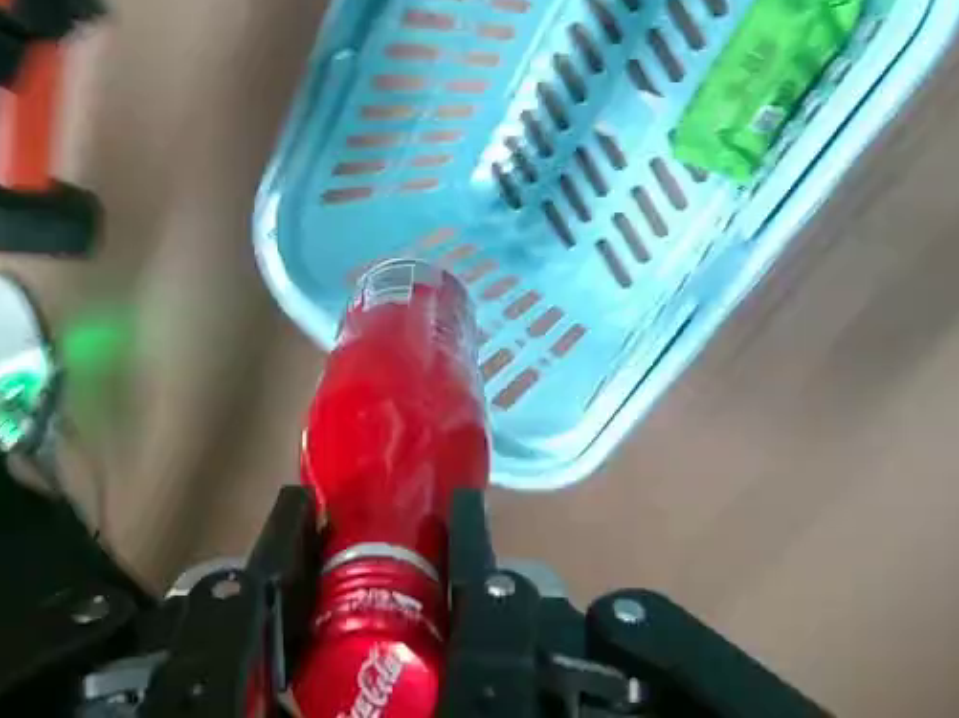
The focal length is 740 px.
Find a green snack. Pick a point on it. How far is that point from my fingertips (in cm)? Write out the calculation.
Where the fingertips would meet: at (385, 521), depth ~ 15.6 cm
Green snack: at (802, 18), depth ~ 37.5 cm
Forward = object depth - fingertip depth = 37.5 - 15.6 = 21.9 cm
Right of the fingertips ~ 20.1 cm
Down from the fingertips ~ -17.9 cm
Straight-line distance = sqrt(forward**2 + right**2 + down**2) = sqrt(21.9**2 + 20.1**2 + (-17.9)**2) = 34.7 cm
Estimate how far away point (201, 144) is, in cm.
68.7
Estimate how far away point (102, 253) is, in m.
0.797
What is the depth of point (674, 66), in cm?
45.7
